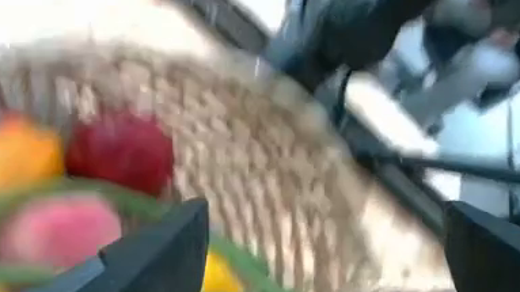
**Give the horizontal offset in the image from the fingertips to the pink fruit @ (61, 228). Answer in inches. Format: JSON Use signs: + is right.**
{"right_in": -6.1}

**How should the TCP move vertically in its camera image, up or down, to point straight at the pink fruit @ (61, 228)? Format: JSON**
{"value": "down"}

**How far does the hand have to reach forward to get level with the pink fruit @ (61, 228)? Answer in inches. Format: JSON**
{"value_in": 5.4}

